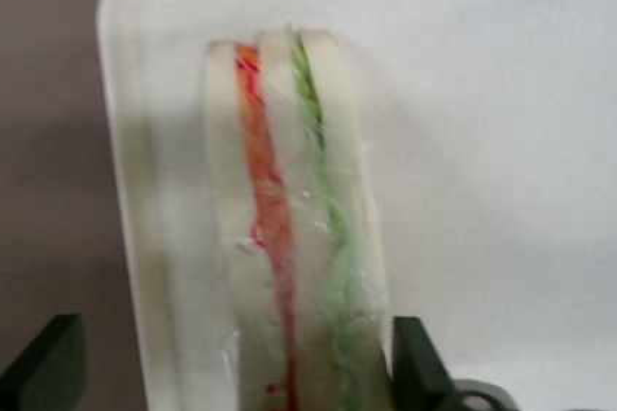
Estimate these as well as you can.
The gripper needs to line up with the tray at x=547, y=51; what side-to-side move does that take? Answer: Right: 10.8cm
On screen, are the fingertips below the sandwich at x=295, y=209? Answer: Yes
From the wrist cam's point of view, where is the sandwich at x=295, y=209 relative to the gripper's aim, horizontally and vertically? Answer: Right: 1.5cm and up: 3.7cm
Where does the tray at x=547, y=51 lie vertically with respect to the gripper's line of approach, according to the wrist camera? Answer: Up: 7.9cm
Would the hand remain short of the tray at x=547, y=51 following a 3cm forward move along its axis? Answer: Yes
